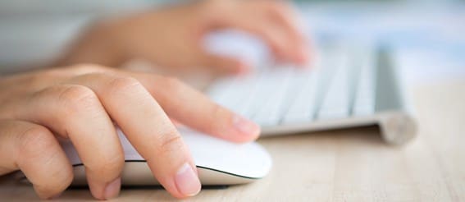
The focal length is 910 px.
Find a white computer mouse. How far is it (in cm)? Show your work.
Location: (204, 156)
Edge pixels: (71, 162), (270, 159)
Size in the image = √((270 - 71)² + (162 - 159)²) = 199 px
Real size ≈ 8.9 cm
Distance from the camera = focal length · real size / size in the image = 910 · 8.9 / 199 = 40.7 cm
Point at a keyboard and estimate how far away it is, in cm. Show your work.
Location: (323, 93)
Edge pixels: (208, 94), (402, 93)
Size in the image = √((402 - 208)² + (94 - 93)²) = 194 px
Real size ≈ 11.2 cm
Distance from the camera = focal length · real size / size in the image = 910 · 11.2 / 194 = 52.5 cm
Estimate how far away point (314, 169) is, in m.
0.429
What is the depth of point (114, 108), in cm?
39.3
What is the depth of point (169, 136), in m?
0.390
